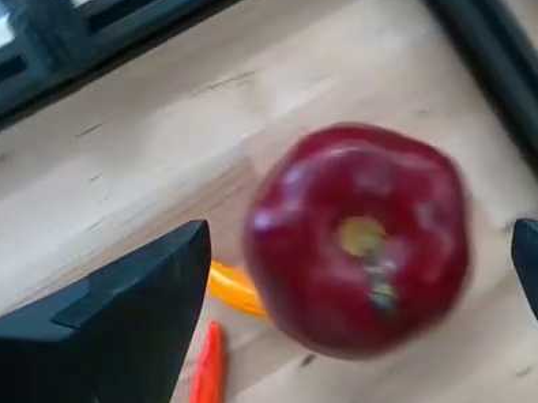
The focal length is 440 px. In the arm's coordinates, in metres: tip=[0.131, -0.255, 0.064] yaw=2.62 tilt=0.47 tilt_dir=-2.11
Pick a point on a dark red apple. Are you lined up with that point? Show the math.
Dark red apple: at (358, 237)
Going straight down, the gripper lands at: (371, 238)
Gap right in the picture ≈ -0.003 m
Gap up in the picture ≈ 0.001 m
Picture right, in the arm's axes = (cos(yaw), sin(yaw)) = (cos(2.62), sin(2.62)) = (-0.867, 0.498)
Picture up, in the arm's axes = (-sin(yaw), cos(yaw)) = (-0.498, -0.867)
Move = gap right × picture right + gap up × picture up = -0.003 × (-0.867, 0.498) + 0.001 × (-0.498, -0.867) = (0.002, -0.002) m
Target = tip + move = (0.131, -0.255) + (0.002, -0.002) = (0.133, -0.257) m
Distance to move = √(0.002² + (-0.002)²) = 0.003 m
Lined up (within 0.02 m)? 0.003 < 0.02, so yes
